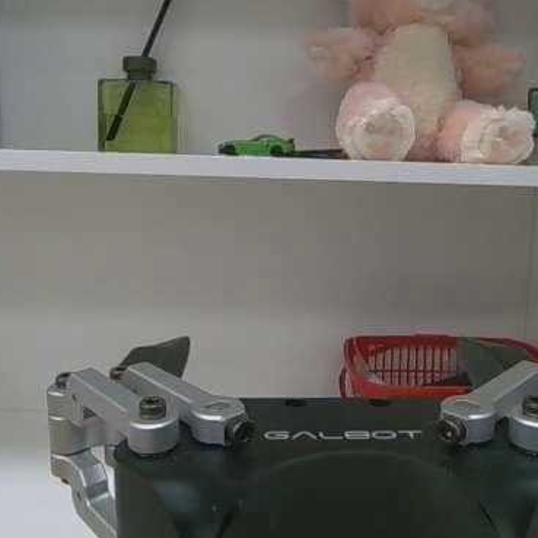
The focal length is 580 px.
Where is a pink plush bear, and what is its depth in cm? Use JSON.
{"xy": [414, 54], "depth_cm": 62.0}
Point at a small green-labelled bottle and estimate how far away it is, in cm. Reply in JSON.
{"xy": [139, 102], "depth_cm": 69.1}
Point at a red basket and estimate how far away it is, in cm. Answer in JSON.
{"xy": [385, 365], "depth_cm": 75.7}
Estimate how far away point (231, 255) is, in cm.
75.2
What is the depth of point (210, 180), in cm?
73.8
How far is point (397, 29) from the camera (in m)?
0.636
